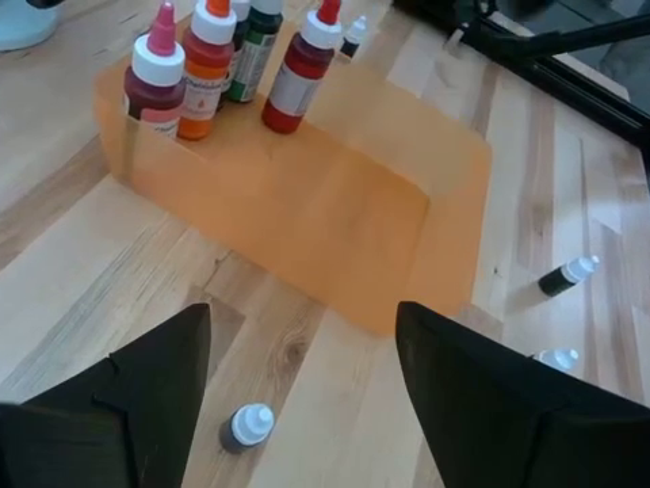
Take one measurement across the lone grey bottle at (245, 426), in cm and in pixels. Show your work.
Real size ≈ 1.8 cm
Edge pixels: (239, 408), (253, 446)
Size in the image = √((253 − 239)² + (446 − 408)²) = 40 px
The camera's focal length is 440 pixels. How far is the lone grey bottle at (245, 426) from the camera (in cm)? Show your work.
Depth = focal length × real size / size in the image = 440 × 1.8 / 40 = 19.8 cm
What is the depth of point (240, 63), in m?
0.34
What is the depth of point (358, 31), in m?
0.45
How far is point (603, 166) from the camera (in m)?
0.56
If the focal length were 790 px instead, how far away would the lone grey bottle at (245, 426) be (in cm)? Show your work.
Depth = focal length × real size / size in the image = 790 × 1.8 / 40 = 35.5 cm
